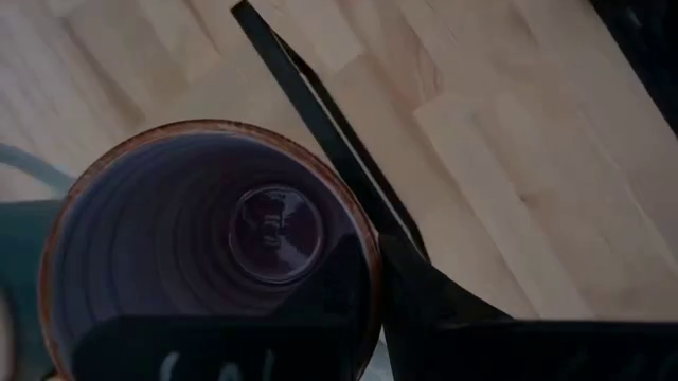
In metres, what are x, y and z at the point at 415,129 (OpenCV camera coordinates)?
(0.078, -0.067, 0.360)

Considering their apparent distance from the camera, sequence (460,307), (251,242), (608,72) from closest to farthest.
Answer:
(460,307) → (251,242) → (608,72)

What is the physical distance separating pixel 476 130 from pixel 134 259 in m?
0.326

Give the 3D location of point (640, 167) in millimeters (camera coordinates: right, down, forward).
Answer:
(304, -26, 344)

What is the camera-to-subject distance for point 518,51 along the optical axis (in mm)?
344

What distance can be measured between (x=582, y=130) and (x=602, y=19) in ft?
0.351

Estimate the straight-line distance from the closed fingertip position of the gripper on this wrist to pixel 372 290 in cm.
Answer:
2.4

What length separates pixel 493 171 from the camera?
358mm

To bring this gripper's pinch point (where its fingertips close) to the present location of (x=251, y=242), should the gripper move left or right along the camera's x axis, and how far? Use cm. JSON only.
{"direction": "left", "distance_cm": 5.6}

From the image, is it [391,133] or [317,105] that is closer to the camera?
[317,105]

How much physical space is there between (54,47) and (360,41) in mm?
349

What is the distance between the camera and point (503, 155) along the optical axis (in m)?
0.355

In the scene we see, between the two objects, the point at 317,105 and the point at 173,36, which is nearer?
the point at 317,105

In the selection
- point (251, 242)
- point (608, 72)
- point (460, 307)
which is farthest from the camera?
point (608, 72)

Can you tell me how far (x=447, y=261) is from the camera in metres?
0.370

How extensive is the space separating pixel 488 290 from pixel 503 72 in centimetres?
22.9

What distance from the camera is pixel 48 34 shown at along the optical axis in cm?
38.7

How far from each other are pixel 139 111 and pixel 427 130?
1.048 ft

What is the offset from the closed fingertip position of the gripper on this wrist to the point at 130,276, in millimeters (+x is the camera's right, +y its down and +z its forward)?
(-91, 13, 22)

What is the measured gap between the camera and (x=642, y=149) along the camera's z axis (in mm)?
342

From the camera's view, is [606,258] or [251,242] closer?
[251,242]

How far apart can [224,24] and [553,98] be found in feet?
1.153

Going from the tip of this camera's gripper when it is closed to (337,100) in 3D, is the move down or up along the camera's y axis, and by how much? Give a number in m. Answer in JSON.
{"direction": "up", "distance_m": 0.118}

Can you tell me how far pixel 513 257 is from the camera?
1.195 feet

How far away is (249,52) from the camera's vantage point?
0.365 meters

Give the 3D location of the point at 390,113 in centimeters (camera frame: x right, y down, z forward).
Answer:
(5.2, -8.4, 36.0)

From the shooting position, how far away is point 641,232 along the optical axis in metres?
0.350
